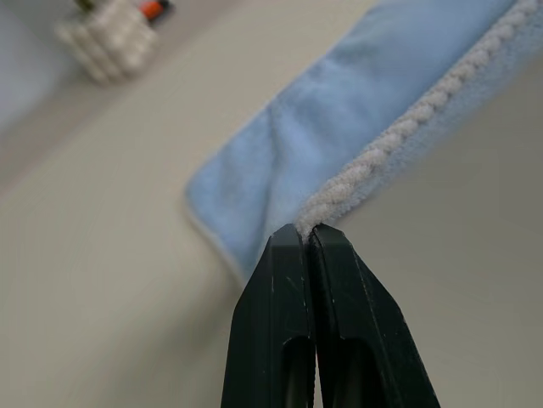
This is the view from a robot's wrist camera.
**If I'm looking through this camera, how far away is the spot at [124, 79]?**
0.445 meters.

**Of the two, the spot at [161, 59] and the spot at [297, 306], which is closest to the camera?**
The spot at [297, 306].

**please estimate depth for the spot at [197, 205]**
0.247 meters.

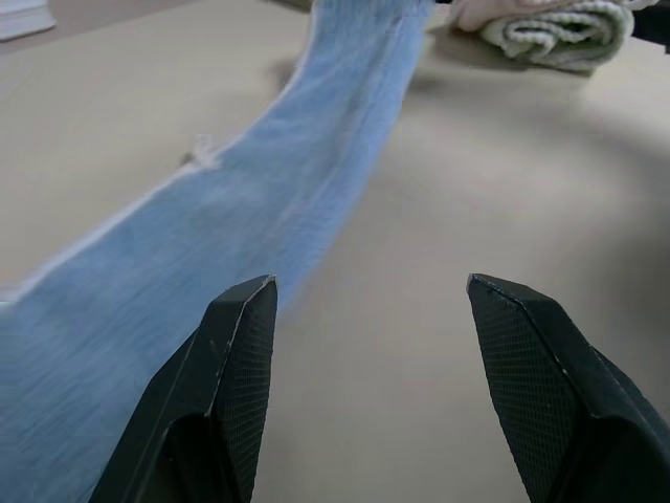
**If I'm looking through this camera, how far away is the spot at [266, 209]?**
0.217 meters.

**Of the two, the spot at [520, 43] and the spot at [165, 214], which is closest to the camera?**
The spot at [165, 214].

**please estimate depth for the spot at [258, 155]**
0.249 meters.

